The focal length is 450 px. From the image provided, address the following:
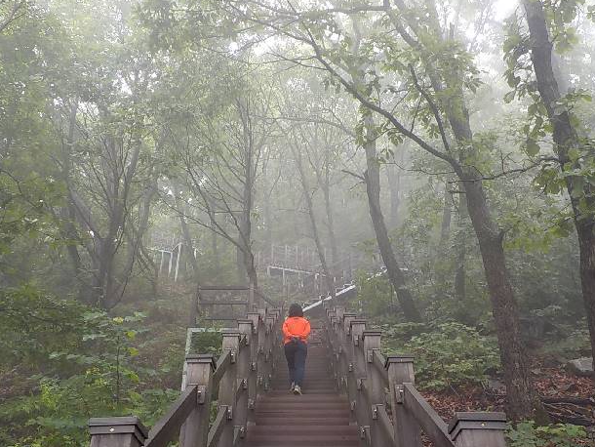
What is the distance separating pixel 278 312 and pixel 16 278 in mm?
7821

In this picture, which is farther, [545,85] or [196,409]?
[545,85]

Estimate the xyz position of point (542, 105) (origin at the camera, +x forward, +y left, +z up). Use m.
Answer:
(6.10, -3.32, 1.59)

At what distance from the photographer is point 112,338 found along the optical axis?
6605mm

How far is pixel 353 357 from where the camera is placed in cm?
624

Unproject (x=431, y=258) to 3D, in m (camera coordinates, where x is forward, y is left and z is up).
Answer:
(16.07, -4.82, -1.25)

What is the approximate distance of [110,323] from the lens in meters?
6.19

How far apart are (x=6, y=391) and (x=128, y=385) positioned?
458 centimetres

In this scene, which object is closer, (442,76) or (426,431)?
(426,431)

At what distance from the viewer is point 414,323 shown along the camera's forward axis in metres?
11.6

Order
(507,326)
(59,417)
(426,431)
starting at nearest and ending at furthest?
(426,431), (59,417), (507,326)

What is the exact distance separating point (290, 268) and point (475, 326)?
21051 mm

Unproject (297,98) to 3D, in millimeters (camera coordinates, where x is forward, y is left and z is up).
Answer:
(20354, 26, 5702)

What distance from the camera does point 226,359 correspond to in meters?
4.25

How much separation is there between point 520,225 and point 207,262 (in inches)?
756

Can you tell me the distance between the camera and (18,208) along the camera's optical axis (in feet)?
23.9

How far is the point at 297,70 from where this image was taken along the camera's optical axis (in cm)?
1990

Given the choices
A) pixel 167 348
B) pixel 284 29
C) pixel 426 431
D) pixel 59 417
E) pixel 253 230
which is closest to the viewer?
pixel 426 431

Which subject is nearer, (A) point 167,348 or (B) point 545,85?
(B) point 545,85

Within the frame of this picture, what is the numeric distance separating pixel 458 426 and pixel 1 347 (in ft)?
28.9

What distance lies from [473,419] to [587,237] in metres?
4.19

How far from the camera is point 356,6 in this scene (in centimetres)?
1006

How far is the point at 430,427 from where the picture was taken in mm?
2651
